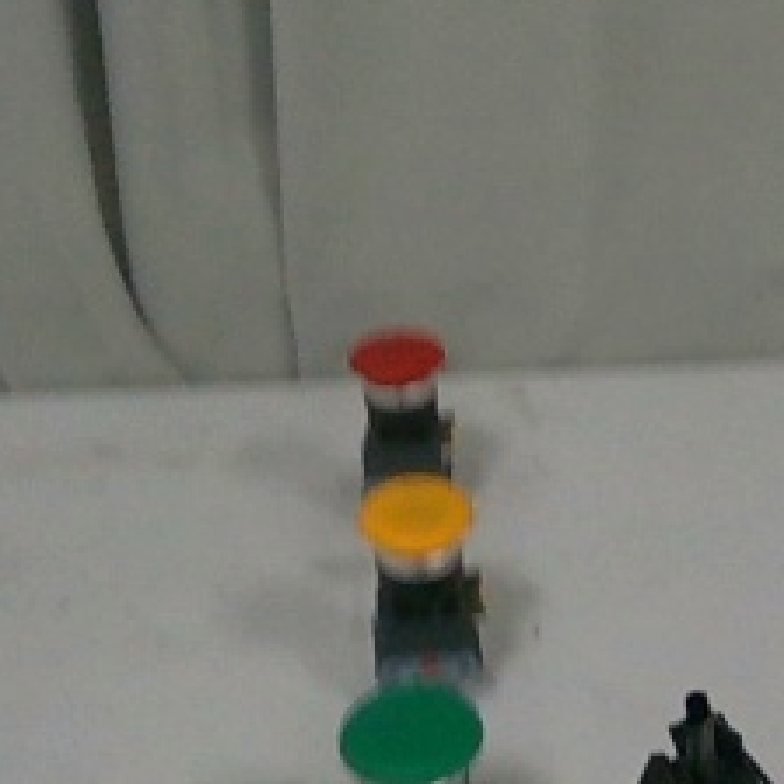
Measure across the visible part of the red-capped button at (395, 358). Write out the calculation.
True size: about 3.6 cm
Endpoints: (351, 358), (442, 358)
Size in pixels = 442 - 351 = 91 px
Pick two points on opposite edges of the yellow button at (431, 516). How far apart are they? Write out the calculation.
True size: about 3.5 cm
Endpoints: (362, 516), (470, 516)
Size in pixels = 470 - 362 = 108 px
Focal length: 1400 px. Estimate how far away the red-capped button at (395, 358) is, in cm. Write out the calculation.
Distance = focal length * true size / size in pixels = 1400 * 3.6 / 91 = 55.4 cm
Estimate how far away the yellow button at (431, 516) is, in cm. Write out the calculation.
Distance = focal length * true size / size in pixels = 1400 * 3.5 / 108 = 45.4 cm
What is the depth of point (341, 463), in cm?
62.4
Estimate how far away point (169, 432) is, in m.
0.652
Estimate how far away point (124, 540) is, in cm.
57.8
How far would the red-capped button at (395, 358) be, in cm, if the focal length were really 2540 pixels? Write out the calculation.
Distance = focal length * true size / size in pixels = 2540 * 3.6 / 91 = 100.5 cm
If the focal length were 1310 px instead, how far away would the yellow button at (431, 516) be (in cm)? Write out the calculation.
Distance = focal length * true size / size in pixels = 1310 * 3.5 / 108 = 42.5 cm
